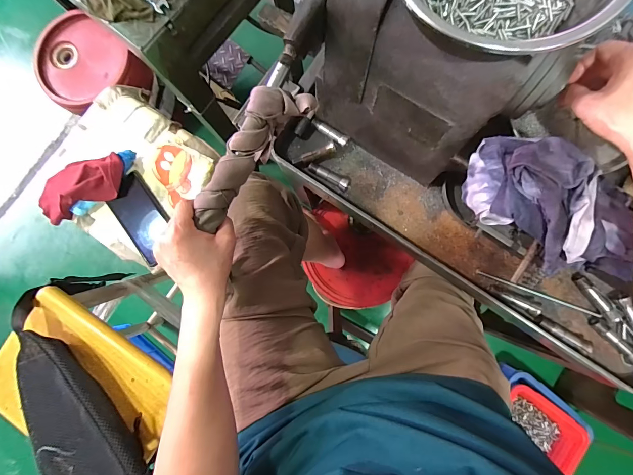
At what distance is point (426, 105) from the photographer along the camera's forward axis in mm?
390

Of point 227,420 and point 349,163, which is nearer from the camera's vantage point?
point 227,420

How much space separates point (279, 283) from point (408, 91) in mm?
283

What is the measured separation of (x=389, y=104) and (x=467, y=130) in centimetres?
10.2

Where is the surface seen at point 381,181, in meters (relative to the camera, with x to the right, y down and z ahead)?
(0.112, -0.096, 0.576)

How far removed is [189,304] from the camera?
355 millimetres

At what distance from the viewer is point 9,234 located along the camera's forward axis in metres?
1.32

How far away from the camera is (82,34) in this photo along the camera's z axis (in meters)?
1.03

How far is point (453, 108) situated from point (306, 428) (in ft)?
1.23

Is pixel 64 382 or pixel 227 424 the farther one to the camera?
pixel 64 382

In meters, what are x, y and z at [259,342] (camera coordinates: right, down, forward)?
(-0.071, 0.129, 0.414)

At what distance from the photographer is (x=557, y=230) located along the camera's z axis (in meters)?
0.31

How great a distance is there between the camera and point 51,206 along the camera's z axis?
606mm

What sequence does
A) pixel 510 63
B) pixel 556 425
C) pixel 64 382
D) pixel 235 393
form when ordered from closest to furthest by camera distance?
pixel 510 63 → pixel 235 393 → pixel 64 382 → pixel 556 425

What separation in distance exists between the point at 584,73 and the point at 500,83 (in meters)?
0.10

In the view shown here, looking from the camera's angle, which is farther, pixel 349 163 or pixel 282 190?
pixel 349 163

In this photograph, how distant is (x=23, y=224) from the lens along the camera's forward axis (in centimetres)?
133.1

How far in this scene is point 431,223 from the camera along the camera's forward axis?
1.836ft

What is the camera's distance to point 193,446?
0.947ft

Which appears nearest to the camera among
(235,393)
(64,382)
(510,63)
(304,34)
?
(510,63)

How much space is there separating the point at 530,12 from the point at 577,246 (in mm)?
207

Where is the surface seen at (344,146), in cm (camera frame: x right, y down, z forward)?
(4.7, -15.4, 57.2)

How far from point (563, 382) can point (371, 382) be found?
42.11 inches
